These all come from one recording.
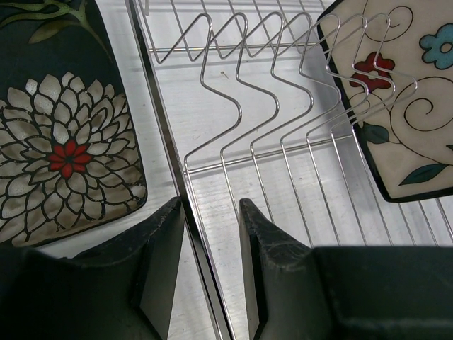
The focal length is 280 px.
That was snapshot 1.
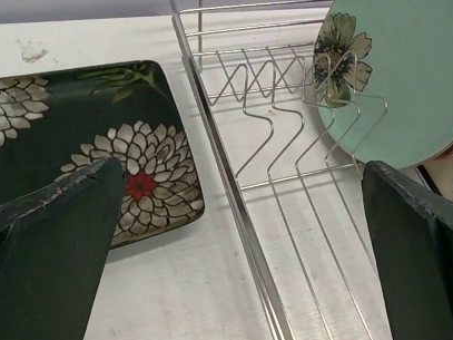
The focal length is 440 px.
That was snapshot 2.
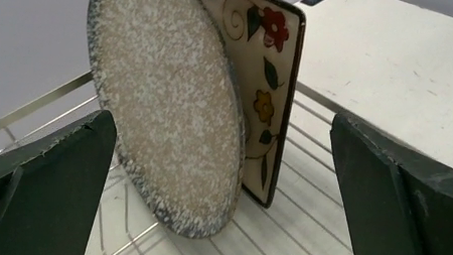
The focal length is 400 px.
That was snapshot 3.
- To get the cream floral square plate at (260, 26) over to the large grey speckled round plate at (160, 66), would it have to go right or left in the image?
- Left.
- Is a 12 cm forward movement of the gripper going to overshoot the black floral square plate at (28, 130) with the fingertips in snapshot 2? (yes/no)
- No.
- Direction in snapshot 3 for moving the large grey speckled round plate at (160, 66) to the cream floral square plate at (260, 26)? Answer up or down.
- Up.
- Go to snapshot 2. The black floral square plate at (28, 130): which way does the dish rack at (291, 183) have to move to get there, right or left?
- Left.
